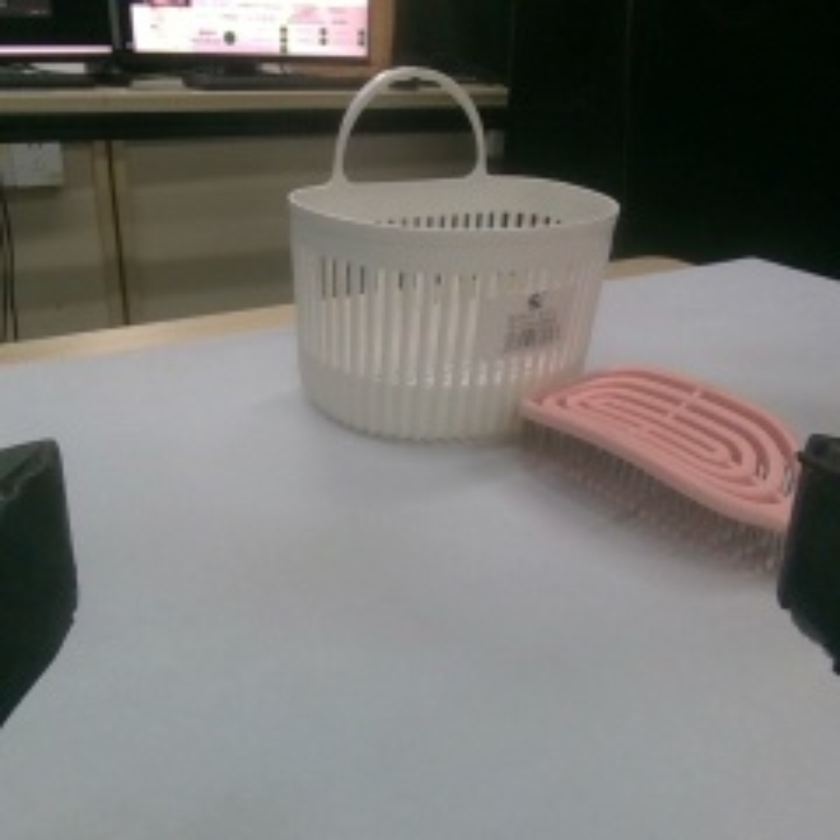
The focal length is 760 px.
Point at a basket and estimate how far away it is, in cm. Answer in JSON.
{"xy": [449, 267], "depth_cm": 31.2}
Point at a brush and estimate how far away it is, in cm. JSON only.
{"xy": [673, 446], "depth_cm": 29.2}
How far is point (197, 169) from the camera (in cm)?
149.5
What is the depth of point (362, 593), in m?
0.261
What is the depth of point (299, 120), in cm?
153.1
